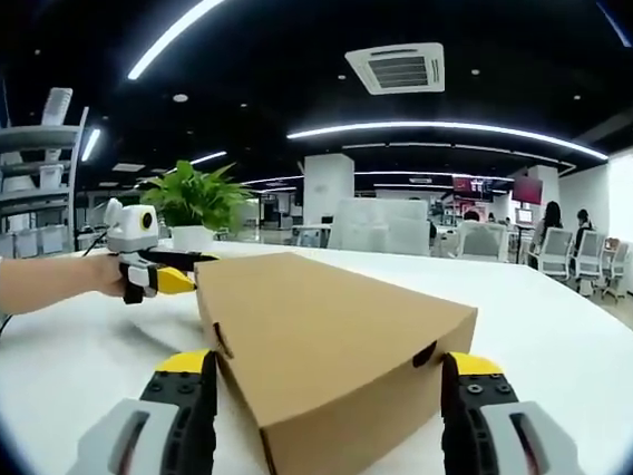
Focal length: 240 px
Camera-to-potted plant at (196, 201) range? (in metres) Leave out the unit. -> 0.63
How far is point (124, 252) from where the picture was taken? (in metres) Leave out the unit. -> 0.23
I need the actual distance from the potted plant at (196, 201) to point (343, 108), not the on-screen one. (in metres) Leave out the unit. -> 3.20
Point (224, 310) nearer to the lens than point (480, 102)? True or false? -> True.
